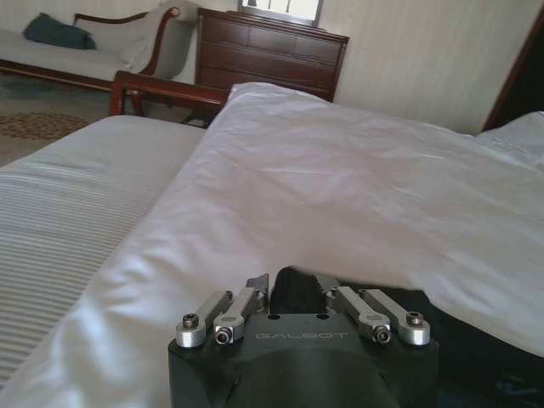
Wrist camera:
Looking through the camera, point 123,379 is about 8.8 in away.
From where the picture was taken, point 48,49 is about 100.0 in away.
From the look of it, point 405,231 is 19.0 in from the camera.
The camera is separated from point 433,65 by 116.9 in.
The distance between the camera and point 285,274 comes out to 12.4 in.
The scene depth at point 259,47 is 101.4 in.
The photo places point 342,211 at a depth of 19.7 in.
